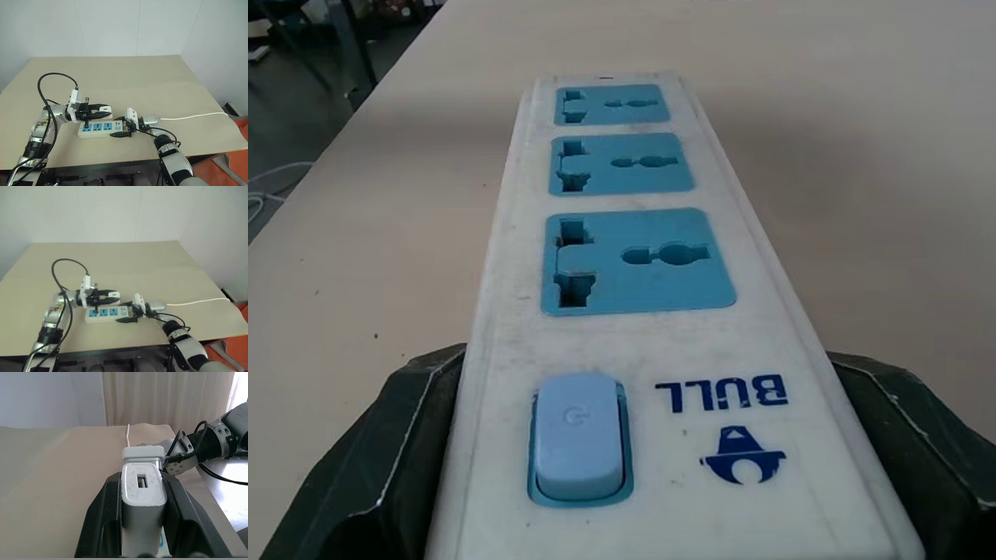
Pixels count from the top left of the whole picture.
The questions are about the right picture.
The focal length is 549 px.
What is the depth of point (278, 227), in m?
0.218
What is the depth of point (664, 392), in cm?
7.3
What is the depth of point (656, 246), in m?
0.096
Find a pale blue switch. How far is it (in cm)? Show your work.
Position in the image: (576, 431)
Edge pixels: (578, 373), (578, 499)
Span in pixels = 499 − 373 = 126 px
True span ≈ 1.6 cm
Depth = focal length × true span ÷ span in pixels = 549 × 1.6 ÷ 126 = 7.0 cm
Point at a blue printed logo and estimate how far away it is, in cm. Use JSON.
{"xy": [742, 445], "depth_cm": 6.5}
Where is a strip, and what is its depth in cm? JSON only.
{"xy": [636, 296], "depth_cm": 8.6}
